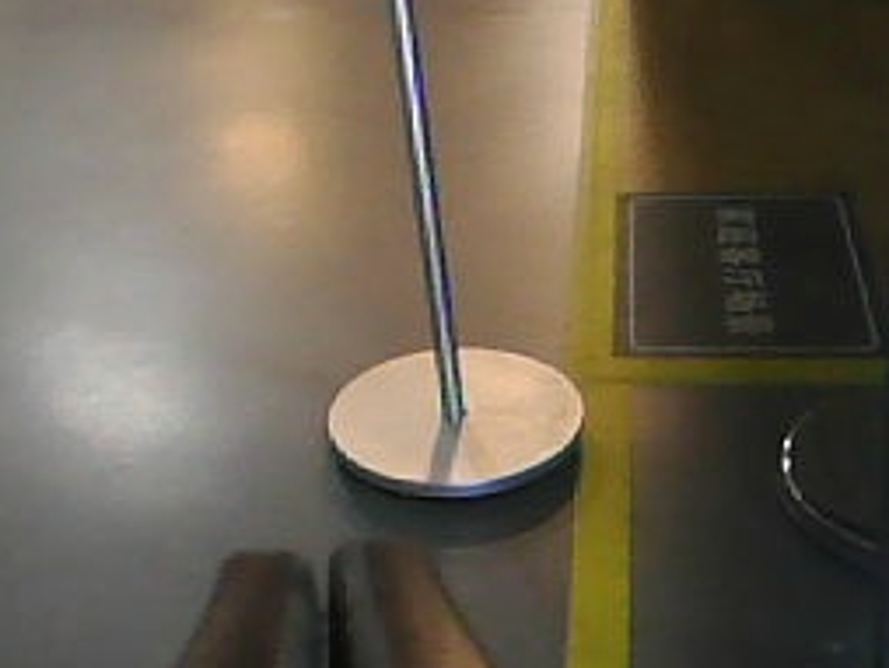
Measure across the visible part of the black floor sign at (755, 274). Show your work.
Real size ≈ 27.3 cm
Opposite edges: (624, 274), (862, 274)
Apparent size = 862 − 624 = 238 px
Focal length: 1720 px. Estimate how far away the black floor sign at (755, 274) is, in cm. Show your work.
Depth = focal length × real size ÷ apparent size = 1720 × 27.3 ÷ 238 = 197.3 cm
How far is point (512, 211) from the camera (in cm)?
227.8
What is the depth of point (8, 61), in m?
3.030
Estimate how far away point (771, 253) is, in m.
2.090
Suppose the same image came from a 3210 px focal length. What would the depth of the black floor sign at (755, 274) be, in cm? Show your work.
Depth = focal length × real size ÷ apparent size = 3210 × 27.3 ÷ 238 = 368.2 cm
